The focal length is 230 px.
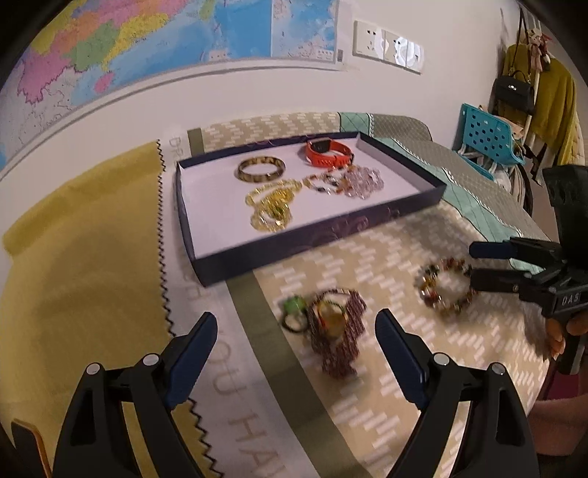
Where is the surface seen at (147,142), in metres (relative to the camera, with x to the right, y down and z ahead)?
(-0.241, -0.183, 0.279)

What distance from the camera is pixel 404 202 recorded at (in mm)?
207

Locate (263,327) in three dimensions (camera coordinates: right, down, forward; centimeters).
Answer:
(-2.1, 4.8, 14.2)

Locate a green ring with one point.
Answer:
(293, 309)

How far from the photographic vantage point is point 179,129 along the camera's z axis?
0.296m

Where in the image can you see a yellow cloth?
[92, 275]

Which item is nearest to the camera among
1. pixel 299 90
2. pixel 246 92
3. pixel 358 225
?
pixel 358 225

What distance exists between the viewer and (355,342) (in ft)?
0.448

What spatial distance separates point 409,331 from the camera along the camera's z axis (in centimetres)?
14.1

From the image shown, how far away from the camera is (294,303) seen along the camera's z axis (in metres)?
0.149

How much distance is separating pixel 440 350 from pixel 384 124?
512 mm

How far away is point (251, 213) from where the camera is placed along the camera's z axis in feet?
0.714

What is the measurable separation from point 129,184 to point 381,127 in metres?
0.537

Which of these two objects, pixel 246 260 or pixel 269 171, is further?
pixel 269 171

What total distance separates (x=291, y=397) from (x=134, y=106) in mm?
416

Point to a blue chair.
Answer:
(485, 135)

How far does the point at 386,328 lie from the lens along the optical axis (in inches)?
3.82

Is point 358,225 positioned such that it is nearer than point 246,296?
No

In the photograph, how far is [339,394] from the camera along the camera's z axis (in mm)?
113

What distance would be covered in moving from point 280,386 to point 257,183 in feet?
0.710
